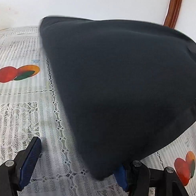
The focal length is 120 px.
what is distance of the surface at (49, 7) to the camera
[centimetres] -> 39.2cm
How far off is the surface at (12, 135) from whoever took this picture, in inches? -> 4.3in
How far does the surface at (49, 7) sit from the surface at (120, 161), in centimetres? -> 57.5cm
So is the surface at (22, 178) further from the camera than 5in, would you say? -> nope
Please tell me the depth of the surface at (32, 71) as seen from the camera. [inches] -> 7.9in
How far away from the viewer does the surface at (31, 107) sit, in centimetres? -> 14.7cm
